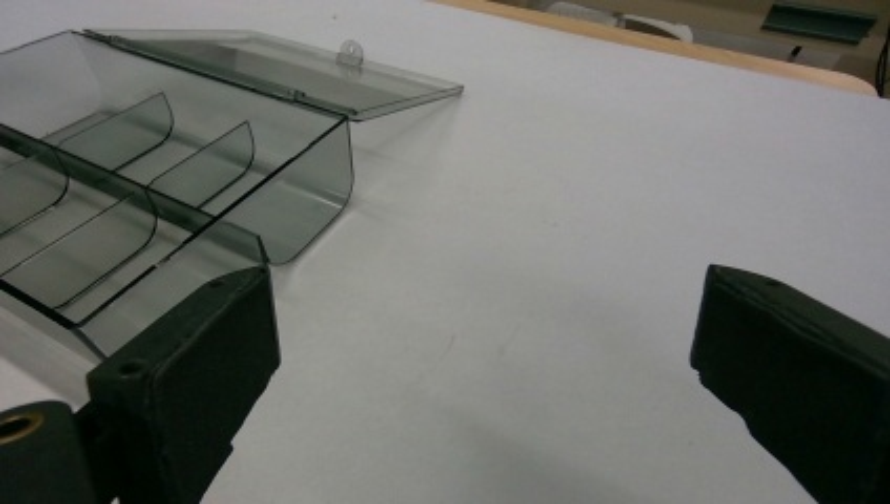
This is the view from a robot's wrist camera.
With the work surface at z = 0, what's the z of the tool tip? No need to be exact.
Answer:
around 2 inches
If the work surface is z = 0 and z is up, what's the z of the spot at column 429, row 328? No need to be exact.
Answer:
around 0 inches
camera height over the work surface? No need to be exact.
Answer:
around 6 inches
